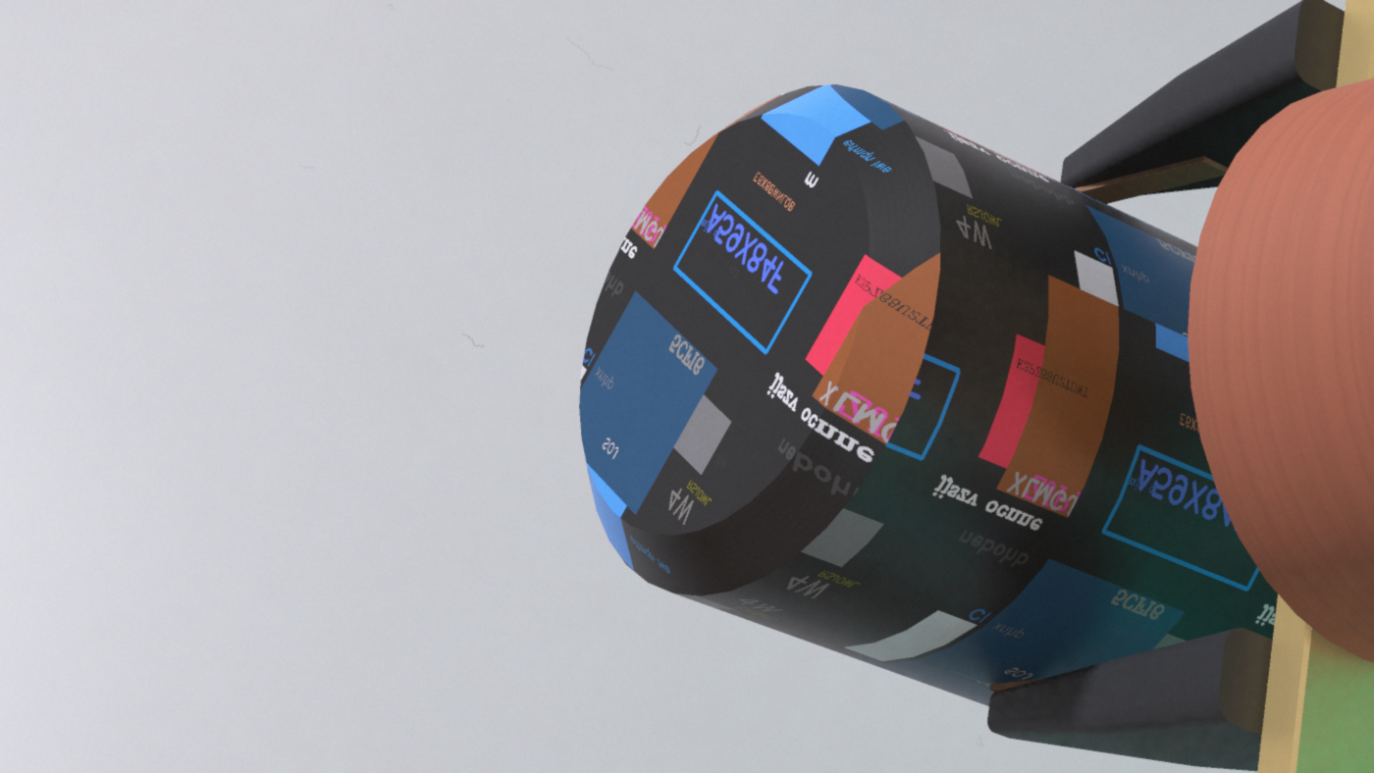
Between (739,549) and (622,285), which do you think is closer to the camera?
(739,549)

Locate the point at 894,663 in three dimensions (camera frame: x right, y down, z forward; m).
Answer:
(0.026, 0.035, 0.507)

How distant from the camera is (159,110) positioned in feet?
4.579

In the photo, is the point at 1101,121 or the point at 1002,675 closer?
the point at 1002,675

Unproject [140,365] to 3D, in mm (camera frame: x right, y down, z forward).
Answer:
(-186, -7, 1358)

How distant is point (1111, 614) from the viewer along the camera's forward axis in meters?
0.499

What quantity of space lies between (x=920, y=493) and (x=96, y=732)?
86.7cm

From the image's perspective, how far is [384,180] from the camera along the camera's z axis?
1.387 meters

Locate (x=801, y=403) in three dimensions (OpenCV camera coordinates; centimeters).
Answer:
(1.4, 0.2, 47.6)

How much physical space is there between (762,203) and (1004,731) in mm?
74

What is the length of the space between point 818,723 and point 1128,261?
824mm

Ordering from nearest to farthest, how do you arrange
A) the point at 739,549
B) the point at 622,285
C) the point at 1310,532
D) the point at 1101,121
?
1. the point at 1310,532
2. the point at 739,549
3. the point at 622,285
4. the point at 1101,121

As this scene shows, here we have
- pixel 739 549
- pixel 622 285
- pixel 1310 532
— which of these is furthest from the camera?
pixel 622 285

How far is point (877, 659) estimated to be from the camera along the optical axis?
0.507m

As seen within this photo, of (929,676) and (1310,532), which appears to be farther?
(929,676)

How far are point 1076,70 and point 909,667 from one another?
0.920m

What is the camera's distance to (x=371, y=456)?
4.421 ft

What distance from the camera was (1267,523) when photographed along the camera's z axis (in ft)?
1.474

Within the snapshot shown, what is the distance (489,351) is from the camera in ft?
4.472

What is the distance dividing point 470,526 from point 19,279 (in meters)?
0.181

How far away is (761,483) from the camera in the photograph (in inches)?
18.79

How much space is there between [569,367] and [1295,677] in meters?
0.910

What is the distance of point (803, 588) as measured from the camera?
1.588 ft
